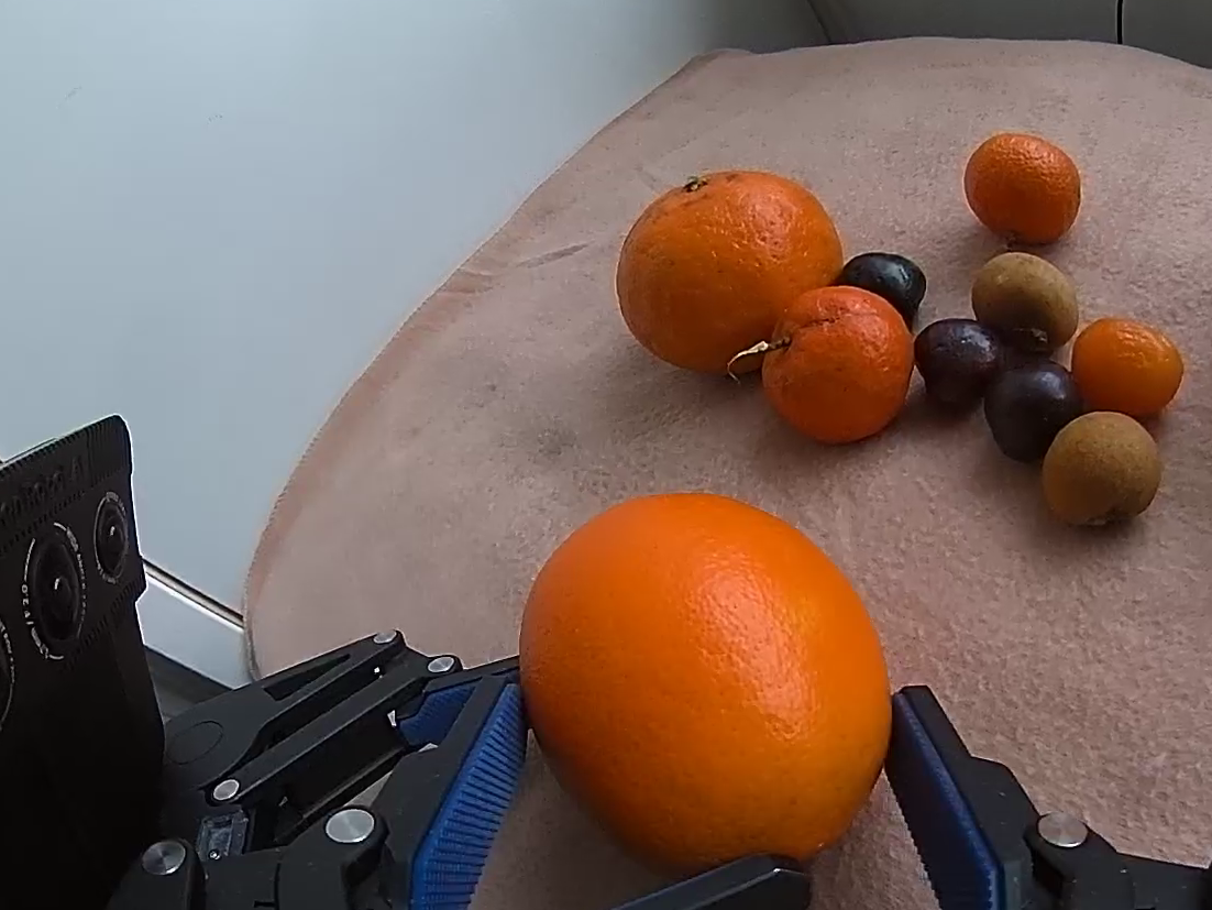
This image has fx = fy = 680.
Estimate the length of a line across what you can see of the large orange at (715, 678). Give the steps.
Real size ≈ 5.9 cm
Endpoints: (526, 699), (883, 660)
Size in the image = √((883 - 526)² + (699 - 660)²) = 359 px
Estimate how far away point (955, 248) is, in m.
0.198
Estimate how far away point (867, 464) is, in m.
0.171
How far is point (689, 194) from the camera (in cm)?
19.1
